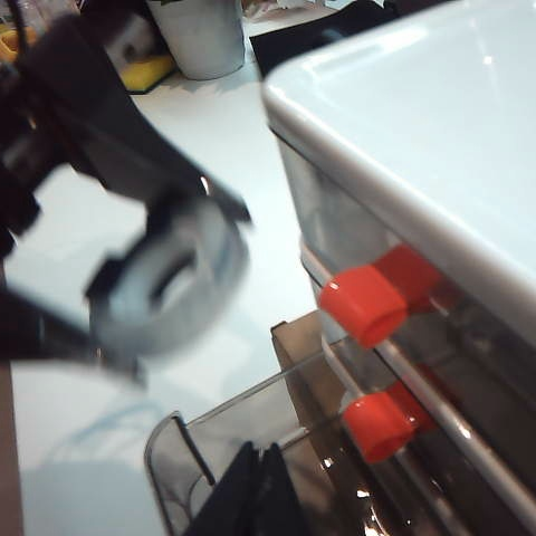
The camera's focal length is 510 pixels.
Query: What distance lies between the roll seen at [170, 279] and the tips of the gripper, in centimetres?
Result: about 6.5 centimetres
